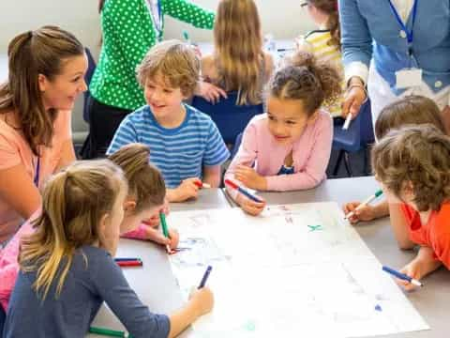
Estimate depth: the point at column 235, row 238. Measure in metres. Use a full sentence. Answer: From the viewpoint of this photo, the point at column 235, row 238 is 2.968 metres away.
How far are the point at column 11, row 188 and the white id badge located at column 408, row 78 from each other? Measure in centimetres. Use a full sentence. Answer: The point at column 11, row 188 and the white id badge located at column 408, row 78 are 144.0 centimetres apart.
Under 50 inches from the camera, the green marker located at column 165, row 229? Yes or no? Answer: No.
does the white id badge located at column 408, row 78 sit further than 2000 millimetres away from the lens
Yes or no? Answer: Yes.
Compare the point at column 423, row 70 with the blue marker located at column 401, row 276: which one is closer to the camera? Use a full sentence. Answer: Comparing how far the point at column 423, row 70 and the blue marker located at column 401, row 276 are from the camera, the nearer is the blue marker located at column 401, row 276.
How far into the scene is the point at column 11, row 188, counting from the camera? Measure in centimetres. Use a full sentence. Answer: In this image, the depth of the point at column 11, row 188 is roughly 320.4 centimetres.
